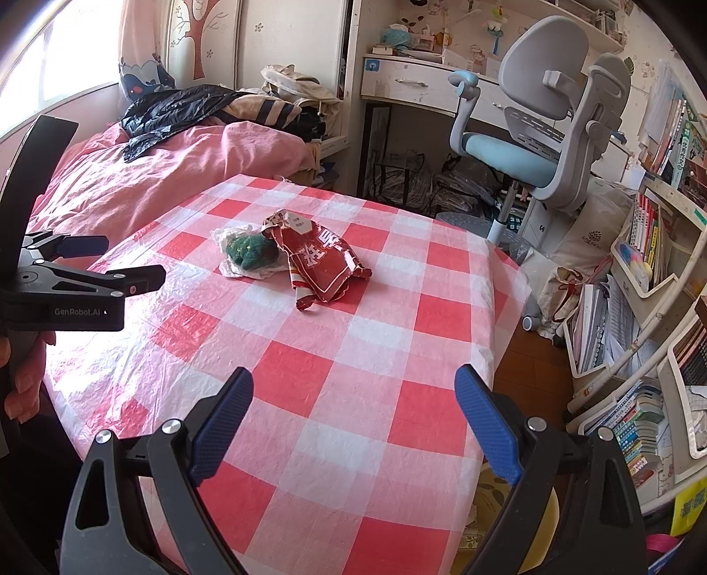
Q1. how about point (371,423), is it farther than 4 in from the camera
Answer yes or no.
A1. yes

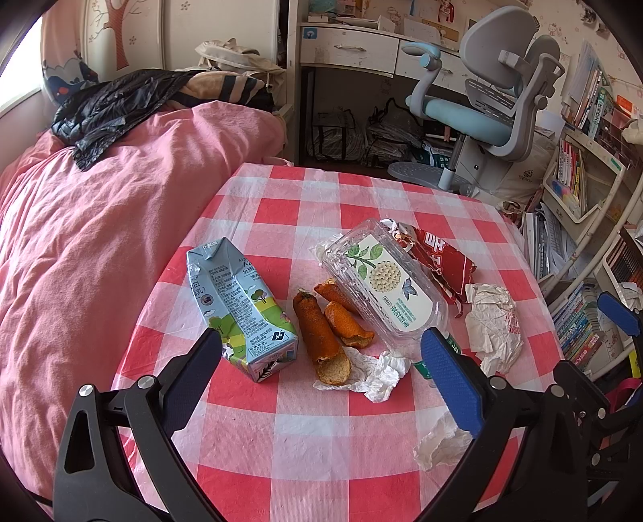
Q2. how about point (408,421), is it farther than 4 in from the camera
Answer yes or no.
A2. yes

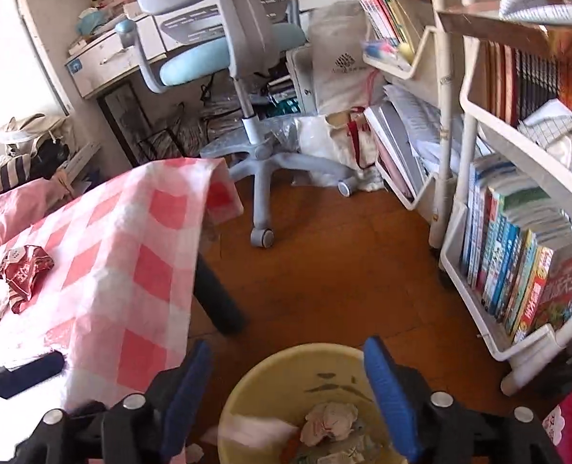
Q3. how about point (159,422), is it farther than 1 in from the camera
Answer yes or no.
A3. yes

